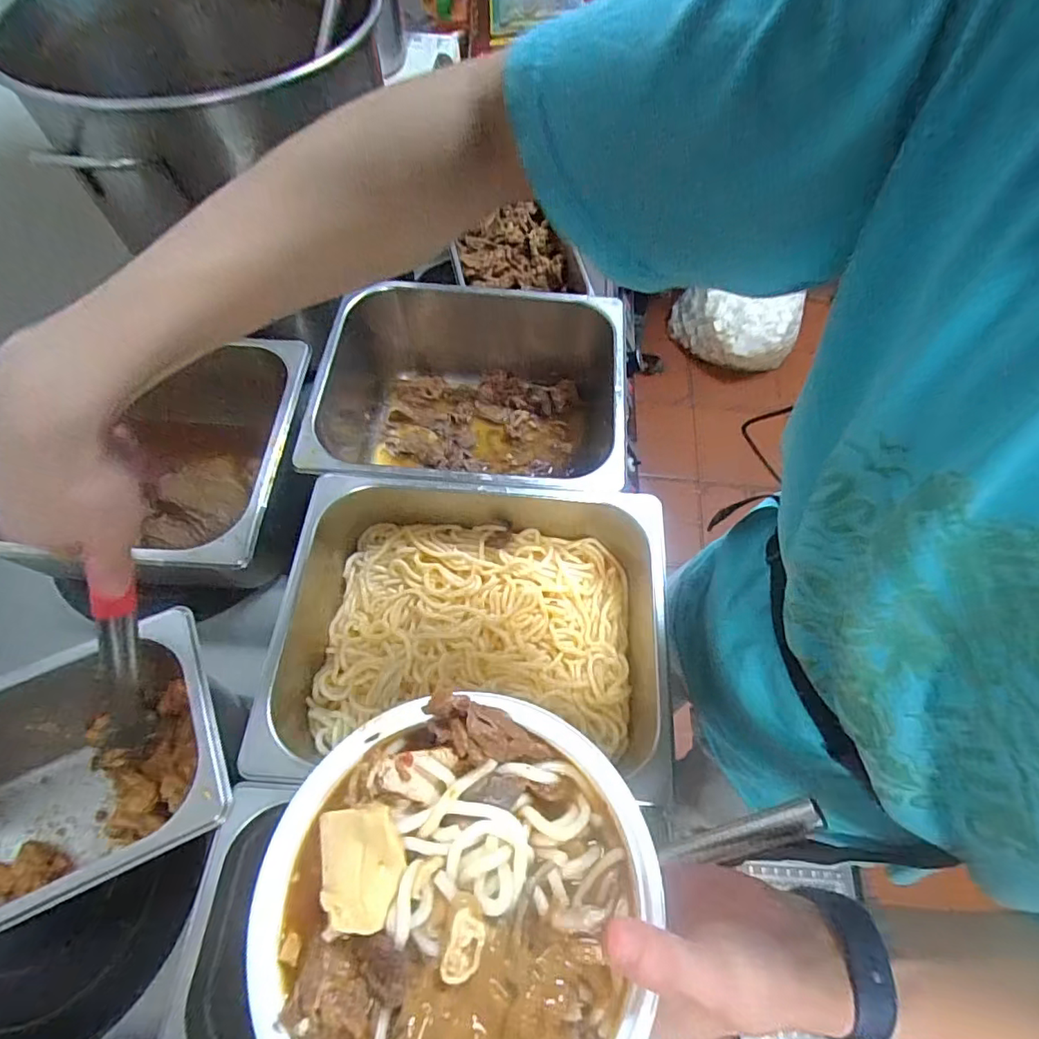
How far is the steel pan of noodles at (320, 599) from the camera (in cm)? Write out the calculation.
Opposite edges: (245, 731), (673, 728)
Physical size ≈ 38.4 cm
Apparent size = √((673 - 245)² + (731 - 728)²) = 428 px
Focal length ≈ 550 px
Depth = focal length × physical size / apparent size = 550 × 38.4 / 428 = 49.3 cm
